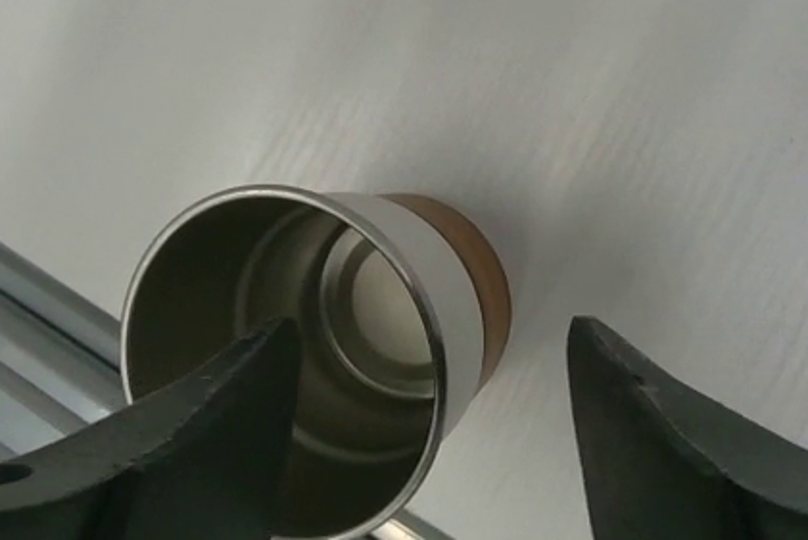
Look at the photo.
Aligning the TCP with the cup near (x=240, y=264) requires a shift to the left.
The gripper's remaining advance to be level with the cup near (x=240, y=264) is 4 cm.
